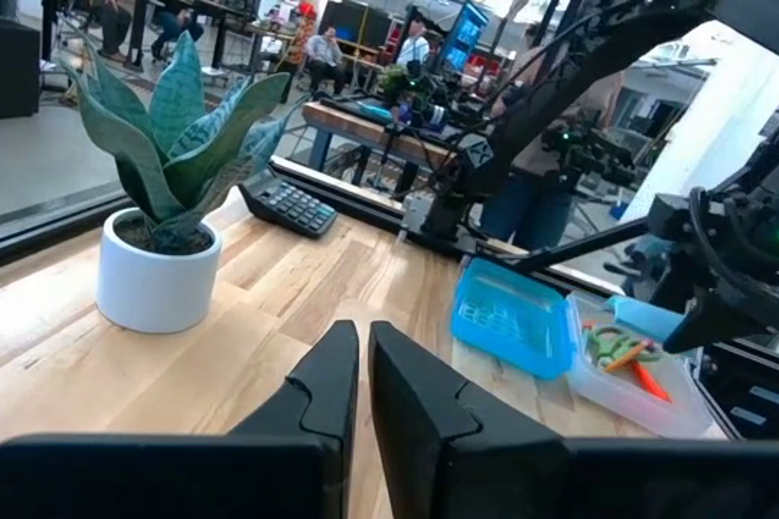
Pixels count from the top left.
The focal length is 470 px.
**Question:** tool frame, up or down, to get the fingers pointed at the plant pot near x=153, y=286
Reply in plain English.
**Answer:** The gripper should go down.

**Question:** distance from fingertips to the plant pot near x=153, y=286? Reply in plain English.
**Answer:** Approximately 30.3 cm.

